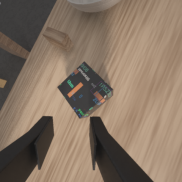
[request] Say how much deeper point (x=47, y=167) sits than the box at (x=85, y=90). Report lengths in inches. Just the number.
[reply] 1.5
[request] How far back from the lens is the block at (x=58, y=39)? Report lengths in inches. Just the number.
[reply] 7.6
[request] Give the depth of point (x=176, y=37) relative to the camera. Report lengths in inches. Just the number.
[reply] 7.0
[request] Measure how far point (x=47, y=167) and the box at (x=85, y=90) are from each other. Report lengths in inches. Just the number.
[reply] 7.2
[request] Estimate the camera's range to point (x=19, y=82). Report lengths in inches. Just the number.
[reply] 9.6
